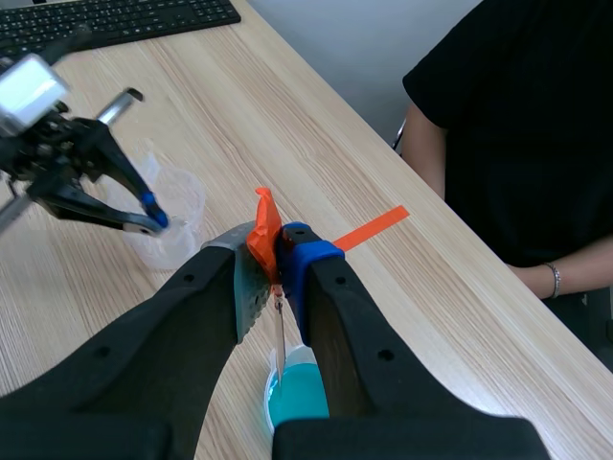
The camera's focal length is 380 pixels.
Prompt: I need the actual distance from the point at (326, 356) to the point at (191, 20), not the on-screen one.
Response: 74.6cm

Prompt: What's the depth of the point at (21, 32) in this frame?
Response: 58.5cm

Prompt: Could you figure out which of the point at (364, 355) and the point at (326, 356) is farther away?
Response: the point at (326, 356)

